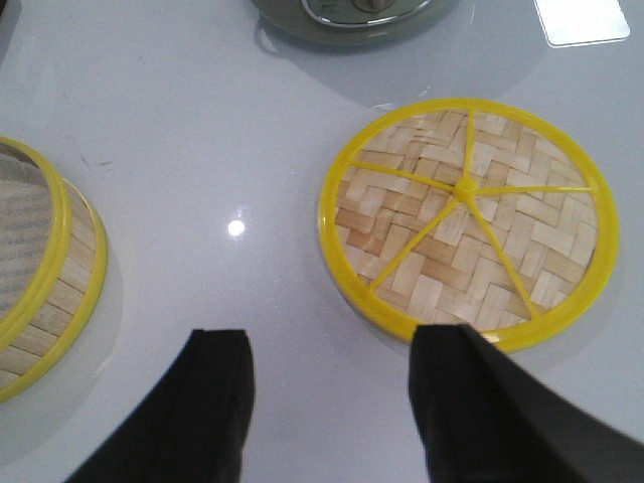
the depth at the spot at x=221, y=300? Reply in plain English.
The spot at x=221, y=300 sits about 15.5 inches away.
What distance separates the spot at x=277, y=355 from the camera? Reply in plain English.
It's roughly 14.5 inches from the lens.
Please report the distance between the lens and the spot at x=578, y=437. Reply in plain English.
Close to 2.8 inches.
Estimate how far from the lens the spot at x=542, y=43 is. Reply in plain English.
It's roughly 18.8 inches from the lens.
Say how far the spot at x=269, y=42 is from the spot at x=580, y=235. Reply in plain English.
Best guess: 13.8 inches.
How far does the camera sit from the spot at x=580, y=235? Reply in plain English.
Approximately 14.1 inches.
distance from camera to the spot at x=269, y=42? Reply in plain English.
About 20.5 inches from the camera.
